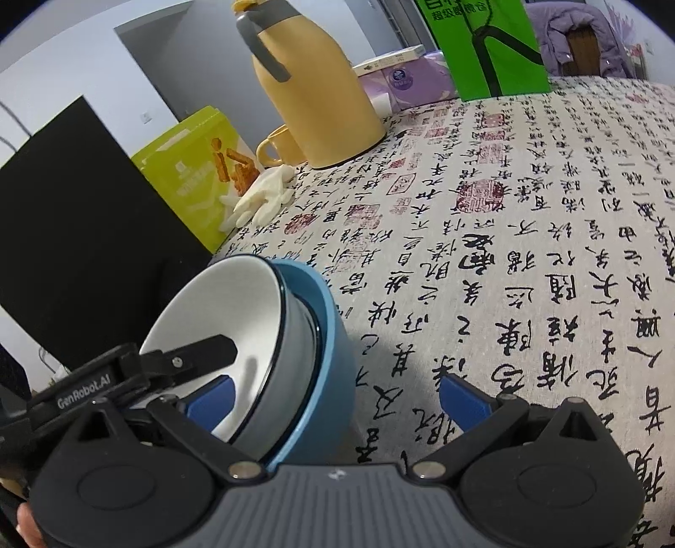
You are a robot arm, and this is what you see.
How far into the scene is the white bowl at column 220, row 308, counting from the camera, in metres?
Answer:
About 0.170m.
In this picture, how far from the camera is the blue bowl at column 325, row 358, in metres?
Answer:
About 0.103m.
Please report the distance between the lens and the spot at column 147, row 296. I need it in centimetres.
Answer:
About 36.8cm.
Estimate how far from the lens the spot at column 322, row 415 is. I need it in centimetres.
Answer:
About 9.9cm.
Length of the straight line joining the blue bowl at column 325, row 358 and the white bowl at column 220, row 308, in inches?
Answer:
About 3.7in.
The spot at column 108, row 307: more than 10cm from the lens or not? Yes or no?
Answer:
Yes.
